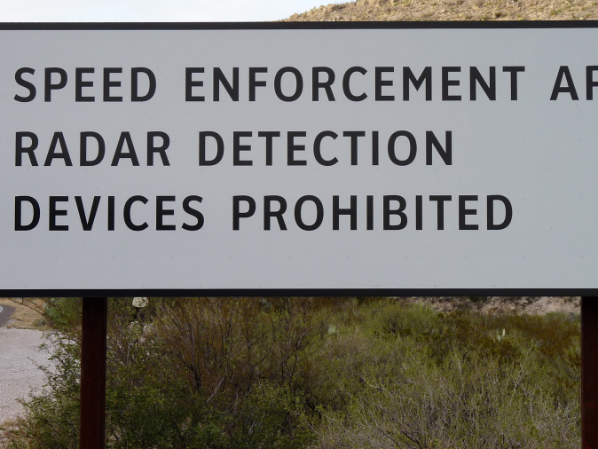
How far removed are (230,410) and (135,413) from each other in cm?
99

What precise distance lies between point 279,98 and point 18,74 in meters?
1.37

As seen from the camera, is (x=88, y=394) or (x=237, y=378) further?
(x=237, y=378)

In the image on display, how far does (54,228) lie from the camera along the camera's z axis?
3.24 meters

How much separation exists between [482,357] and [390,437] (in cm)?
388

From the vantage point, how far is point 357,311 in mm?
13262

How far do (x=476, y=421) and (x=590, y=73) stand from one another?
9.49 feet

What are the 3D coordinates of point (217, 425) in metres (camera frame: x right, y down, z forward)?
(-0.64, 1.59, 5.04)

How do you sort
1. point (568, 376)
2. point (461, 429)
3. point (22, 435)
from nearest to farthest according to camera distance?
point (461, 429) < point (22, 435) < point (568, 376)

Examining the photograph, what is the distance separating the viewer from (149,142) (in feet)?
10.6

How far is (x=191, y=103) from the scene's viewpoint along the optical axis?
3205mm

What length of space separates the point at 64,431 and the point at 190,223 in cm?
298

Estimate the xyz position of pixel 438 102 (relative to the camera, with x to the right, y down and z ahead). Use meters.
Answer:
(0.73, -0.63, 3.10)

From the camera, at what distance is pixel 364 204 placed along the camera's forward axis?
3137 millimetres

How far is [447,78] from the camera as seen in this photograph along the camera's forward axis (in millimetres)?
3098

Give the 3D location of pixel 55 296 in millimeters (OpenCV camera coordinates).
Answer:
(-1255, 368, 3296)

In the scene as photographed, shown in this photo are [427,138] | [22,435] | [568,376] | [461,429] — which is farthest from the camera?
[568,376]

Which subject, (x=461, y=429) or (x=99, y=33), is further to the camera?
(x=461, y=429)

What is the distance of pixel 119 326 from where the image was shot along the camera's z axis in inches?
245

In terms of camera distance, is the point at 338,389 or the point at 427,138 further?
the point at 338,389

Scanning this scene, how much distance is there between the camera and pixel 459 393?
18.0ft

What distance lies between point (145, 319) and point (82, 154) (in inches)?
211

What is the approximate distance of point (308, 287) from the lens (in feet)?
10.3
